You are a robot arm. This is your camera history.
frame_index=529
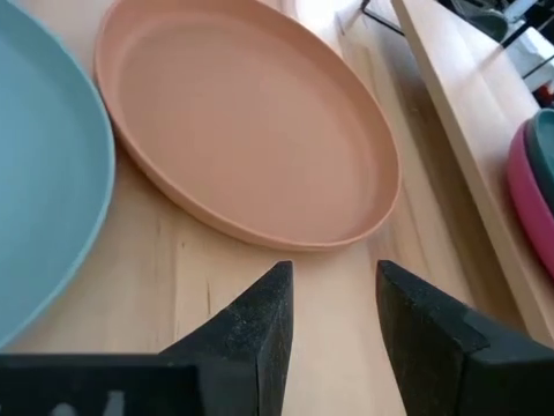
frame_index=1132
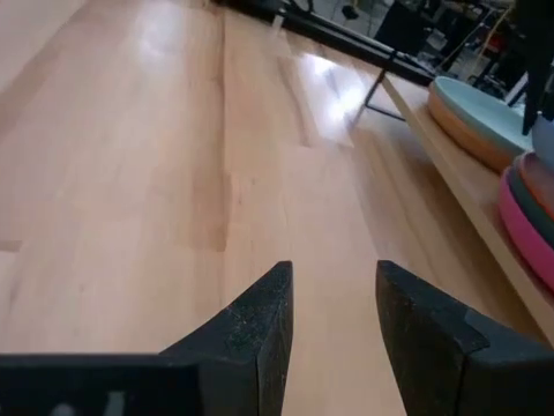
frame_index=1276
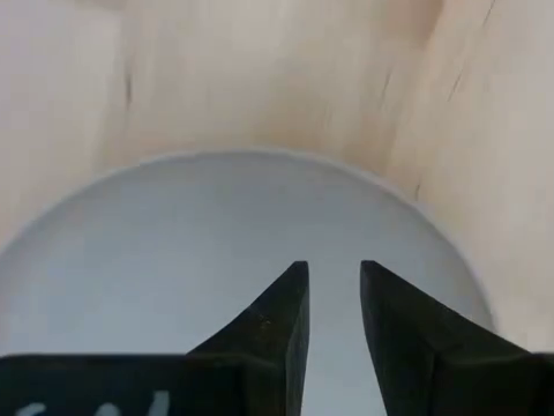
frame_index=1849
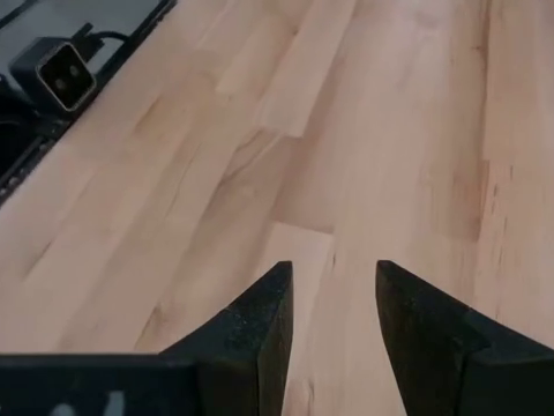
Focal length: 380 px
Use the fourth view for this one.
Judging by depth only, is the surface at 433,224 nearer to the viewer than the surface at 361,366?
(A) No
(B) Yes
A
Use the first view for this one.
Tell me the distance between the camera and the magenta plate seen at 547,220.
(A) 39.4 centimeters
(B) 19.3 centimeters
B
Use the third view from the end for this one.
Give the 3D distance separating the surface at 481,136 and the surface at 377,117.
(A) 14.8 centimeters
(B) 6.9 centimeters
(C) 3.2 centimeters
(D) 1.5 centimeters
A
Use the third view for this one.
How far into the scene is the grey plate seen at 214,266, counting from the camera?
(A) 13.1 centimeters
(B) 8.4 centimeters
A
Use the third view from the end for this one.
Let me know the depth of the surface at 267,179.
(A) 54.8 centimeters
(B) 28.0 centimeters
B
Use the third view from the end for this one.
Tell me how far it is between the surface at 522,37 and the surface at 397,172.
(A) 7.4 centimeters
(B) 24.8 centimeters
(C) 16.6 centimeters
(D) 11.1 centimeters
C
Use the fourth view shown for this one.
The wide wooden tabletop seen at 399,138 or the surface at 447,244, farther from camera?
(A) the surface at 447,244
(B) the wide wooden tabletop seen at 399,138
B
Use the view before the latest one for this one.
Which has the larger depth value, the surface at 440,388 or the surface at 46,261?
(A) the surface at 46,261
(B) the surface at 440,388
A
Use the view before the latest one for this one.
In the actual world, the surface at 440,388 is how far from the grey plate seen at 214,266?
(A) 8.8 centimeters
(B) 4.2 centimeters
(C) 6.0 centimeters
A
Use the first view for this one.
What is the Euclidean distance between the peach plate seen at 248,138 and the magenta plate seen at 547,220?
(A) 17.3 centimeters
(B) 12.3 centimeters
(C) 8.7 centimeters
A
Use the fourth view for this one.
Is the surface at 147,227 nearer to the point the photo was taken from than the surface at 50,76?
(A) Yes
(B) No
A
